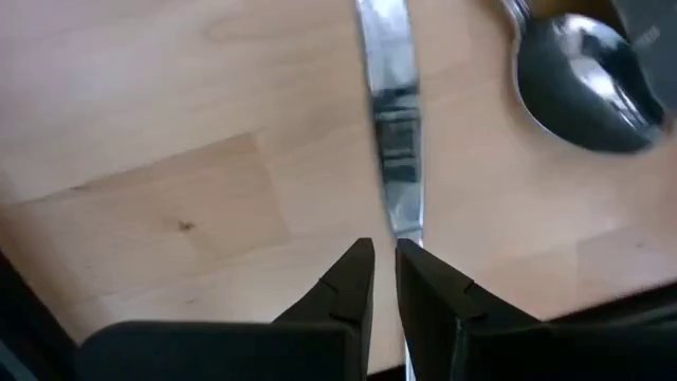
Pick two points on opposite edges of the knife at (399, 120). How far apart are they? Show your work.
Actual size ≈ 1.8 cm
Opposite edges: (373, 124), (420, 117)
Size in pixels = sqrt((420 - 373)^2 + (124 - 117)^2) = 48 px
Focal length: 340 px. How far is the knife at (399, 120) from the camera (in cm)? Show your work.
Distance from the camera = focal length * actual size / size in pixels = 340 * 1.8 / 48 = 12.8 cm
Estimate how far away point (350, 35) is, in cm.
11.9
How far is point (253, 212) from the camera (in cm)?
14.0
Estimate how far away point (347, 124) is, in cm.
13.1
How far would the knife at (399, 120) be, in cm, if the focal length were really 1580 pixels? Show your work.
Distance from the camera = focal length * actual size / size in pixels = 1580 * 1.8 / 48 = 59.2 cm
